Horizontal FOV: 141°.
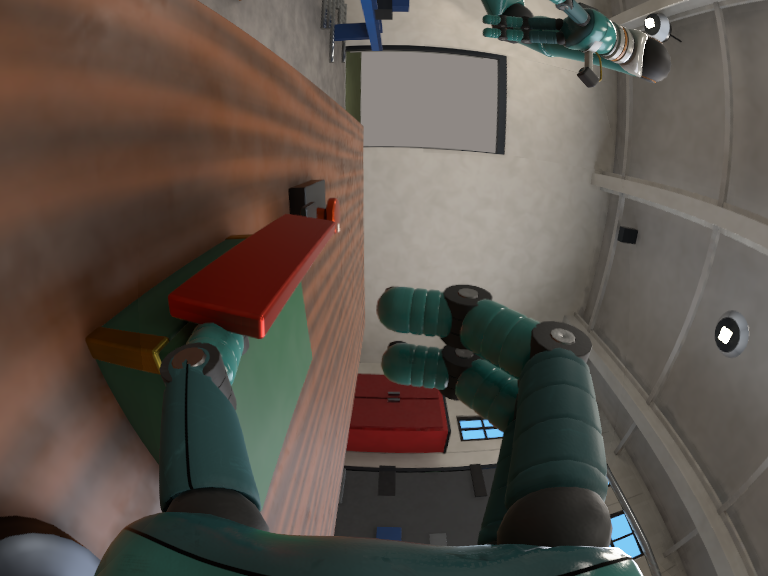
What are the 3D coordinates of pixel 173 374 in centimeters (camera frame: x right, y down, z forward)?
(-5.8, 2.4, 7.0)

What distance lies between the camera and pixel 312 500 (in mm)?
477

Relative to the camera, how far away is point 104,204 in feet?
0.336

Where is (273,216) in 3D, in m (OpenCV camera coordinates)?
(-0.126, -0.081, 0.335)

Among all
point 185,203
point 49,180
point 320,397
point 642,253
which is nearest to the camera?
point 49,180

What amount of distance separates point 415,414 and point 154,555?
201.66 inches

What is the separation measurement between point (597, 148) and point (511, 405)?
7.523 meters

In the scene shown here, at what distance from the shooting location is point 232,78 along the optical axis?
200mm

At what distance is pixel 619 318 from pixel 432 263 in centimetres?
435.9

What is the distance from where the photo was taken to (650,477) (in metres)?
3.542

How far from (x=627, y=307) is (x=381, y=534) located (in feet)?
20.131

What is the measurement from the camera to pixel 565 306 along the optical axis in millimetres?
6798

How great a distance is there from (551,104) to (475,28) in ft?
7.034

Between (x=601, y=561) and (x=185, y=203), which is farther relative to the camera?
(x=185, y=203)

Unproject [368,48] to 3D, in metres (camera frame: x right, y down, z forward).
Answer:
(-0.293, -4.525, 4.710)

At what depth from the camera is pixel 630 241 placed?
15.927ft

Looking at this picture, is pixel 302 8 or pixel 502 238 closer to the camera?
pixel 302 8

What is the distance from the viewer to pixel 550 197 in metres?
5.756

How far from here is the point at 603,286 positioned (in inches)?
221.73

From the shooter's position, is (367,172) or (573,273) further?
(573,273)

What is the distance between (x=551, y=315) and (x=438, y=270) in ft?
10.362

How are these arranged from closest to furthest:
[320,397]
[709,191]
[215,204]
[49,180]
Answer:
[49,180] < [215,204] < [320,397] < [709,191]

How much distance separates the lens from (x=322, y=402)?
604 millimetres
